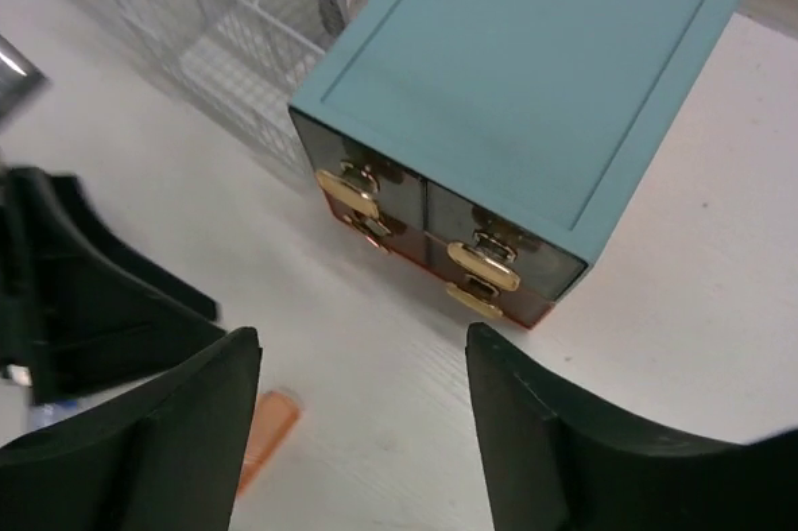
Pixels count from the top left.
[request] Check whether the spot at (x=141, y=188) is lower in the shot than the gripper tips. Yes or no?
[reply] No.
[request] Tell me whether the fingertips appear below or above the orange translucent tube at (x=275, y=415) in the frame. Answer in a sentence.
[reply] In the frame, the fingertips are above the orange translucent tube at (x=275, y=415).
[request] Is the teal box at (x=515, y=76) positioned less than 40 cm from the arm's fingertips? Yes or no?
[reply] Yes
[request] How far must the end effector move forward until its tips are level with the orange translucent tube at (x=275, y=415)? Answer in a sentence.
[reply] The fingertips would come level with the orange translucent tube at (x=275, y=415) after a forward move of 6.8 cm.
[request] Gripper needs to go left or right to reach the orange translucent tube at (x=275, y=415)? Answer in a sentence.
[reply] In the photo, the orange translucent tube at (x=275, y=415) is found to the left of the gripper.
